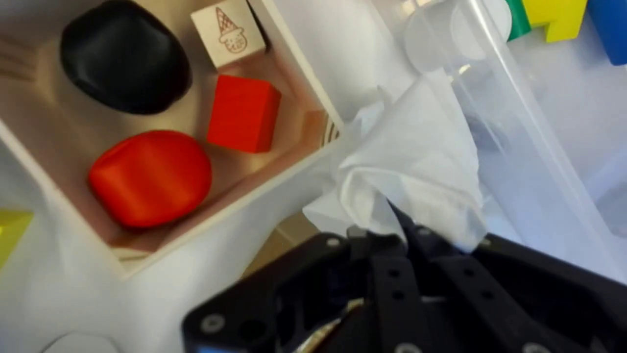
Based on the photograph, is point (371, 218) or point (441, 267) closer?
point (441, 267)

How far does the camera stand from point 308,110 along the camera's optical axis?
0.674 ft

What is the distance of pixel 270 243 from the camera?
0.699 feet

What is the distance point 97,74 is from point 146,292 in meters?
0.134

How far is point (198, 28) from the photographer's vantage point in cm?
18.2

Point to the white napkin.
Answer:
[421, 152]

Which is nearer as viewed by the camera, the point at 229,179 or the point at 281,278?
the point at 281,278

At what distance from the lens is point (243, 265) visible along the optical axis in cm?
23.2

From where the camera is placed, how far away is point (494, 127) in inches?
9.32

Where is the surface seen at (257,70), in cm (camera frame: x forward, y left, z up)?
(21.2, 3.5, 6.3)

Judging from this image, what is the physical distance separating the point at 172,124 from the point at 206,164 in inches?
1.58

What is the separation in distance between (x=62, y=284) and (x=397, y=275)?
8.34 inches

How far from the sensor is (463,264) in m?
0.102

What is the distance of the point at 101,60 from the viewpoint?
162mm

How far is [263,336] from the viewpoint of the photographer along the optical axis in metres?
0.086

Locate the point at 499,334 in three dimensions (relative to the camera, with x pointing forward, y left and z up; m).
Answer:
(0.074, -0.038, -0.032)

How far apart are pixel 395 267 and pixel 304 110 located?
0.134 m

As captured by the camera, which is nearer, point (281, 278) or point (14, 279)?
point (281, 278)
